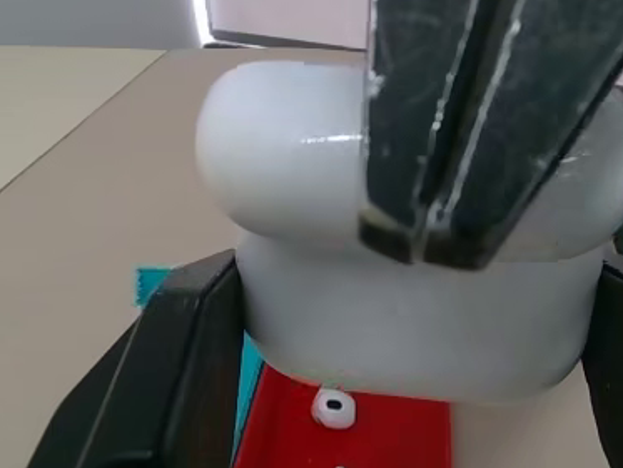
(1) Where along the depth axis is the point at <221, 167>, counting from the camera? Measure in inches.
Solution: 3 inches
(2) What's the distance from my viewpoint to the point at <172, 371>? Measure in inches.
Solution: 3 inches
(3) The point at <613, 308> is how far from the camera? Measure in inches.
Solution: 3 inches
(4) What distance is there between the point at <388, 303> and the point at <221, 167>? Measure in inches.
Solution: 1 inch
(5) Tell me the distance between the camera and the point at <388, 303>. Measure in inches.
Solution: 3 inches
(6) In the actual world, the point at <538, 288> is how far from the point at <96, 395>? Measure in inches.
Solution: 2 inches
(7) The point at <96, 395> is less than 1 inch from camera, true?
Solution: No
